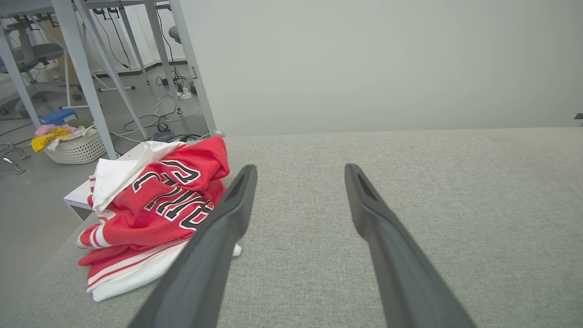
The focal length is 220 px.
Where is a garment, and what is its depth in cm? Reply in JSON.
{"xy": [152, 204], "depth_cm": 24.1}
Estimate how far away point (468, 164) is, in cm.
33.4
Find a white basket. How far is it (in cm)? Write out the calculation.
Pixel: (79, 151)
Edge pixels: (70, 140), (82, 163)
Apparent span = sqrt((82 - 70)^2 + (163 - 140)^2) = 26 px
True span ≈ 12.1 cm
Distance = focal length * true span / apparent span = 220 * 12.1 / 26 = 102.4 cm
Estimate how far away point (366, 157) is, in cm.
36.7
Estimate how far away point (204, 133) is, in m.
1.272
